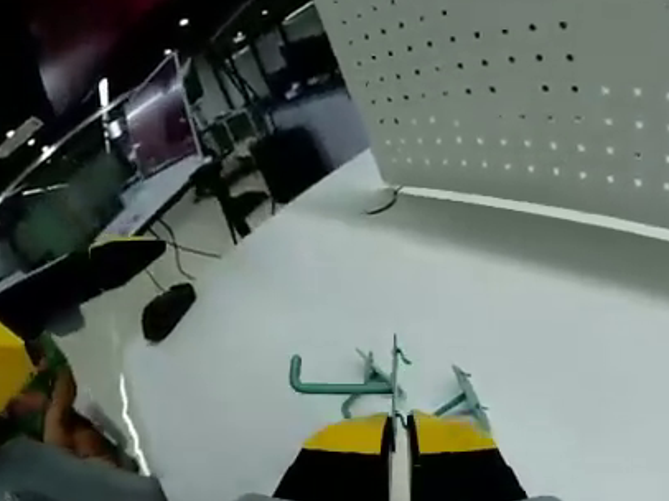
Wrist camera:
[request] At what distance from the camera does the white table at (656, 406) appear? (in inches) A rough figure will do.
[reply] Maybe 5 inches.
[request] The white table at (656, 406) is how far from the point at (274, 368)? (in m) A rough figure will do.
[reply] I get 0.29 meters.
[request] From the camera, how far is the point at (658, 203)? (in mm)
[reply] Roughly 188 millimeters from the viewpoint.
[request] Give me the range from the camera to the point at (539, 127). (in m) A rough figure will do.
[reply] About 0.24 meters from the camera.
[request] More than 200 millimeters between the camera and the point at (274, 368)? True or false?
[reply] true
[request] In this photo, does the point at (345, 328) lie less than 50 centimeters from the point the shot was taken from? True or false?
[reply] true
